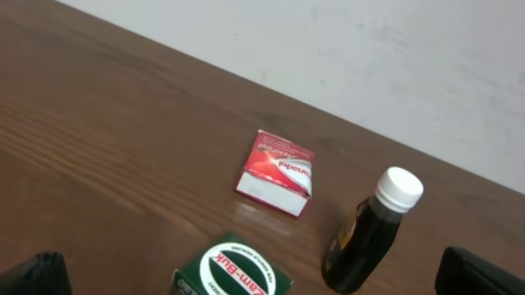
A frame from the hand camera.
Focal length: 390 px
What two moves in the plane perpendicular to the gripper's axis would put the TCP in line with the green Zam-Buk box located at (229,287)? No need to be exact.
10 millimeters left; 133 millimeters down

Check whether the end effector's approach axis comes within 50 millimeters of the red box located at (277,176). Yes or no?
no

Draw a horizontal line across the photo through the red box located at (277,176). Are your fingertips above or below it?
below

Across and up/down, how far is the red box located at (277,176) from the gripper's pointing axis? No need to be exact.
31 millimeters right; 129 millimeters down

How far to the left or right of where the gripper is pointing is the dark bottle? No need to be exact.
91 millimeters right

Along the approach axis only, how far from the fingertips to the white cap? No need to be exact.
162 millimeters

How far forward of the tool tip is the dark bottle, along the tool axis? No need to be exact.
159 millimeters

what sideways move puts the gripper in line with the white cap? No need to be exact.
111 millimeters right

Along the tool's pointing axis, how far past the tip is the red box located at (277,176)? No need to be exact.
243 millimeters

